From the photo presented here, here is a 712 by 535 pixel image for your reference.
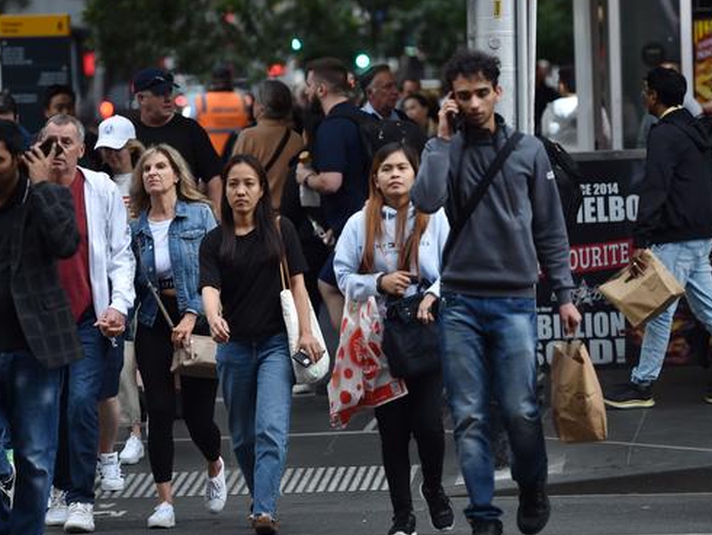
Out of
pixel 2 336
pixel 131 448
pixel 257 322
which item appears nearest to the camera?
pixel 2 336

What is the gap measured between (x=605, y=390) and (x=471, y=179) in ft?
29.0

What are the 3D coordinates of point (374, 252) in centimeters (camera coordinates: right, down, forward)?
(8, -7, 1798)

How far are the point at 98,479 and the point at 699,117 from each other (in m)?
6.19

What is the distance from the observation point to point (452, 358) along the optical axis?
54.4 feet

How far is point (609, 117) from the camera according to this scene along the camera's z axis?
3699 centimetres

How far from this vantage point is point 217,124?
4478 cm

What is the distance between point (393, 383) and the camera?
697 inches

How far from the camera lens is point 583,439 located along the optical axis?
668 inches

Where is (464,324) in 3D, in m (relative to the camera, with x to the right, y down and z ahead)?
(0.43, 0.23, 16.55)

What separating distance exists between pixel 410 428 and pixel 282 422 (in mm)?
717

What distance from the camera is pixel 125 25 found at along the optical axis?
2442 inches

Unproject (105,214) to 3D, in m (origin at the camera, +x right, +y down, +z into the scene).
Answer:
(-1.13, -0.24, 19.00)

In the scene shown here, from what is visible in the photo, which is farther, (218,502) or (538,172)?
(218,502)

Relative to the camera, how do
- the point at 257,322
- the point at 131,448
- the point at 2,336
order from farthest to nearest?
1. the point at 131,448
2. the point at 257,322
3. the point at 2,336

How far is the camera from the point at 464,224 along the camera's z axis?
16.5 meters

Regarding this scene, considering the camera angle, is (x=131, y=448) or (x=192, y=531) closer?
(x=192, y=531)

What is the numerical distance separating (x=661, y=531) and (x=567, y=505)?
224cm

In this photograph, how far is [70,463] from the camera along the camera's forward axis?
19.2 m

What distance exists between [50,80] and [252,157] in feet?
83.0

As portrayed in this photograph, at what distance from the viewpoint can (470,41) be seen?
2117cm

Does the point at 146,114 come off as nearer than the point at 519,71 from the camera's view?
No

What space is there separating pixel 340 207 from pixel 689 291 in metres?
2.21
